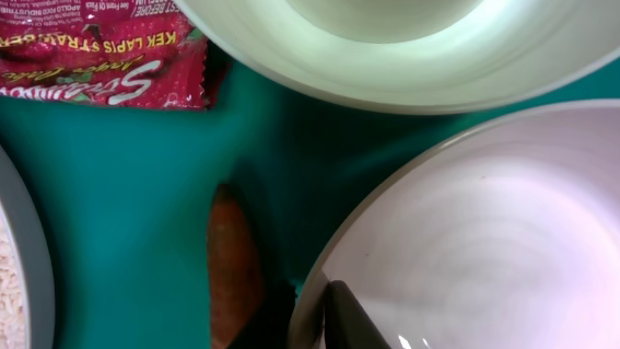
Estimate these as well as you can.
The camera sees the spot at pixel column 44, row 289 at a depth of 114 mm.
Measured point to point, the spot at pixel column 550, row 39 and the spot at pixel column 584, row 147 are 38 mm apart.
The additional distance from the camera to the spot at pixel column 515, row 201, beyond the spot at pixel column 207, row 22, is 44 mm.
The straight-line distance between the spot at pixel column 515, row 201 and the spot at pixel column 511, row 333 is 42 mm.
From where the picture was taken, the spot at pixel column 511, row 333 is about 112 mm away.
